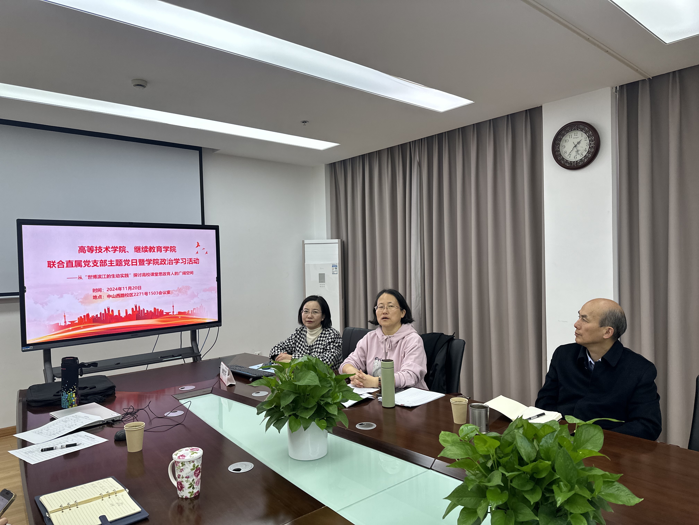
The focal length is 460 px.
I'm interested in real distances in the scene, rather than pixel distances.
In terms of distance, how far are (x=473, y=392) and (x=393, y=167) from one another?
2.45m

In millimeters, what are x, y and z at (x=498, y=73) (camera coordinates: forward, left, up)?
(2963, -957, 1214)

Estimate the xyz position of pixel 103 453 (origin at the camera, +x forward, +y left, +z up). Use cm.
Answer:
(162, 87, -67)

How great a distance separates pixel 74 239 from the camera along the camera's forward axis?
294 cm

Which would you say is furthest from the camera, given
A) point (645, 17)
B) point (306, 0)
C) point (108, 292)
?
point (108, 292)

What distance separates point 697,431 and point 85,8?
306 centimetres

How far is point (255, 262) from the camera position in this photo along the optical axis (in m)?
5.43

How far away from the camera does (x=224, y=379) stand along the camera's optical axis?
2527 millimetres

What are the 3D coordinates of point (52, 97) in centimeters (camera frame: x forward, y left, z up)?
(339, 219, 121)

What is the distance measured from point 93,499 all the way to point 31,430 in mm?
864

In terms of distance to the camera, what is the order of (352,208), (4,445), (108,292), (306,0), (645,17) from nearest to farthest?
(306,0)
(645,17)
(108,292)
(4,445)
(352,208)

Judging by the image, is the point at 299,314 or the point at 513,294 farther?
the point at 513,294

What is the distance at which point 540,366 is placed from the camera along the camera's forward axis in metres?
3.83

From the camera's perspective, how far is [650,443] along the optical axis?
1543 mm

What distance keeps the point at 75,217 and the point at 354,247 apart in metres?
2.88

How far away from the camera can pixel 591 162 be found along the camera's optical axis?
3.38 meters

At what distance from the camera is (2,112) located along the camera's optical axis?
11.5 ft

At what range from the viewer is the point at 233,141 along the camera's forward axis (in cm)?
454

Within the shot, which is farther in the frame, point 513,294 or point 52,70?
point 513,294

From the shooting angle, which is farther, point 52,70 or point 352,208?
point 352,208

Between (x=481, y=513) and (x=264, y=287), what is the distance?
4.84m

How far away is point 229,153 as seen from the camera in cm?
510

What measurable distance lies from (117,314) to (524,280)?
10.5 ft
